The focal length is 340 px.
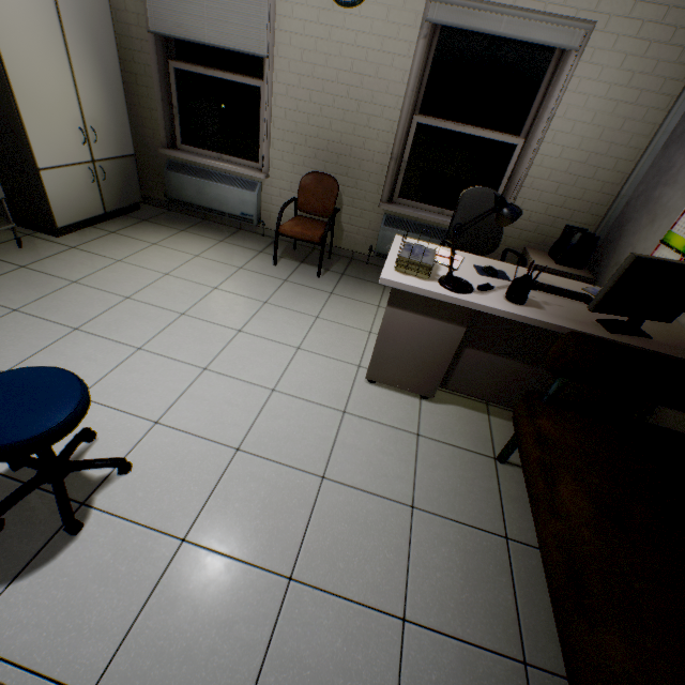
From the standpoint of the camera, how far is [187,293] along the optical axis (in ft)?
10.0

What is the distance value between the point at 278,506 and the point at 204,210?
3.84 meters

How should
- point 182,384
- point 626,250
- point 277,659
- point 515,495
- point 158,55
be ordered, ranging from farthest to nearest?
point 158,55, point 626,250, point 182,384, point 515,495, point 277,659

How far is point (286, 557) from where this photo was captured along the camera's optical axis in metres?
1.53

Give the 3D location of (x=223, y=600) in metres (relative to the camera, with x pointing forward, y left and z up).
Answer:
(1.37, 0.48, -1.03)

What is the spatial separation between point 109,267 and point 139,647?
3.01m

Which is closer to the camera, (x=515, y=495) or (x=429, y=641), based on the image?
(x=429, y=641)

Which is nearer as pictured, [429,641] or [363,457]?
[429,641]

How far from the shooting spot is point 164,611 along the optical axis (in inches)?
51.6

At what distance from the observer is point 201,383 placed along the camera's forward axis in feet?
7.38

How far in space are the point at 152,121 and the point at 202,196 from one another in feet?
3.10

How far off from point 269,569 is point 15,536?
105 centimetres

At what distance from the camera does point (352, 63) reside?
3.24 m

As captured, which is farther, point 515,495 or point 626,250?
point 626,250

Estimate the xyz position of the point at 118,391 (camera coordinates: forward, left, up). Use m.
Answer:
(2.09, 1.37, -0.30)

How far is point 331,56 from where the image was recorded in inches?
128

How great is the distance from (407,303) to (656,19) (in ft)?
10.2

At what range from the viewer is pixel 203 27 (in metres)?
3.32

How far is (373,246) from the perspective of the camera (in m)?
4.17

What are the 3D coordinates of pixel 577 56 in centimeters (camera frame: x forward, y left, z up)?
(284, -195, 238)

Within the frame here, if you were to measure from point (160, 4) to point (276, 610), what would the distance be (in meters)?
4.98

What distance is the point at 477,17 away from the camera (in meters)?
2.84

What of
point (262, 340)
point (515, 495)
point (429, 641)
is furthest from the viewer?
point (262, 340)
